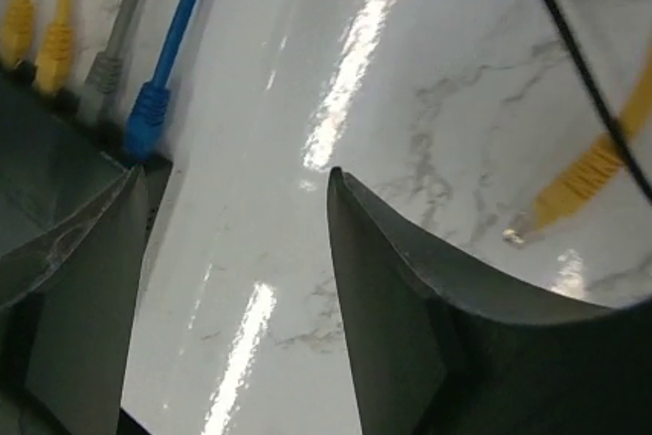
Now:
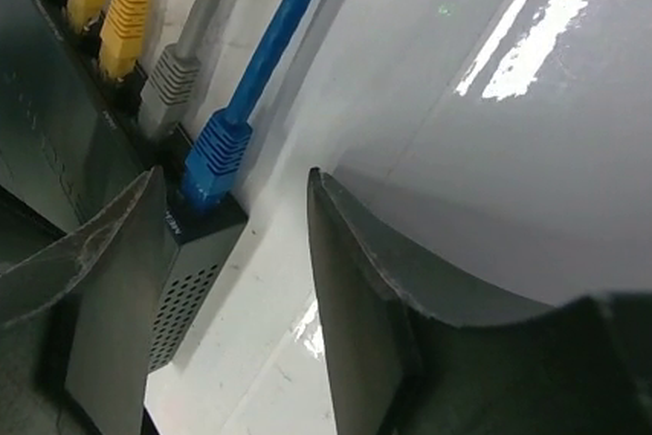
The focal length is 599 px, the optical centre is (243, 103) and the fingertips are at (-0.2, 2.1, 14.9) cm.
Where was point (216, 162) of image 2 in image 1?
[150, 116]
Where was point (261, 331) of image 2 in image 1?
[197, 246]
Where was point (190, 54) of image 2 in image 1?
[115, 55]
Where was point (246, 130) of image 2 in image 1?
[166, 92]
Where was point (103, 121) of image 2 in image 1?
[52, 121]
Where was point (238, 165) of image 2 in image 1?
[163, 120]
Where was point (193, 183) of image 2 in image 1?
[134, 138]
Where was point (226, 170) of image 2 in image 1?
[157, 122]
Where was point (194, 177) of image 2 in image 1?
[135, 134]
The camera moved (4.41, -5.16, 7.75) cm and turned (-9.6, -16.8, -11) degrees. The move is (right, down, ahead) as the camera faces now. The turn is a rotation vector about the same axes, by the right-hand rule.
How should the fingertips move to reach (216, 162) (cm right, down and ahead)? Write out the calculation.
In image 1: (150, 116)
Lens distortion: small
Corrected for the turn = (150, 116) rotated by (9.6, 16.8, 11) degrees = (335, 14)
Disparity in y = 14 - 162 = -148 px
Pixels from centre = 14 - 103 = -89 px
Depth = (focal length × move down - pixels from centre × move ahead) / disparity = (599 × (-5.16) - (-89) × 7.75) / (-148) = (-3090.84 - (-689.75)) / (-148) = -2401.09 / (-148) = 16.2 cm
Right of the camera = (x - centre x) × depth / focal length = (216 - 243) × 16.2 / 599 = -0.7 cm
Down from the camera = (y - centre y) × depth / focal length = (162 - 103) × 16.2 / 599 = 1.6 cm
Offset = (right, down, depth) - fingertips = (-0.7, 1.6, 16.2) - (-0.2, 2.1, 14.9) = (-0.5, -0.5, 1.3) cm
Would closing now pinch that exact spot? maybe
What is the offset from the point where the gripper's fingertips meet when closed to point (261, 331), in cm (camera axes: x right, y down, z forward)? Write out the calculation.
In image 1: (197, 246)
Lens distortion: small
Corrected for the turn = (197, 246) rotated by (9.6, 16.8, 11) degrees = (356, 150)
Disparity in y = 150 - 331 = -181 px
Pixels from centre = 150 - 103 = 47 px
Depth = (focal length × move down - pixels from centre × move ahead) / disparity = (599 × (-5.16) - 47 × 7.75) / (-181) = (-3090.84 - 364.25) / (-181) = -3455.09 / (-181) = 19.1 cm
Right of the camera = (x - centre x) × depth / focal length = (261 - 243) × 19.1 / 599 = 0.6 cm
Down from the camera = (y - centre y) × depth / focal length = (331 - 103) × 19.1 / 599 = 7.3 cm
Offset = (right, down, depth) - fingertips = (0.6, 7.3, 19.1) - (-0.2, 2.1, 14.9) = (0.8, 5.2, 4.2) cm
Would closing now pinch that exact spot? no
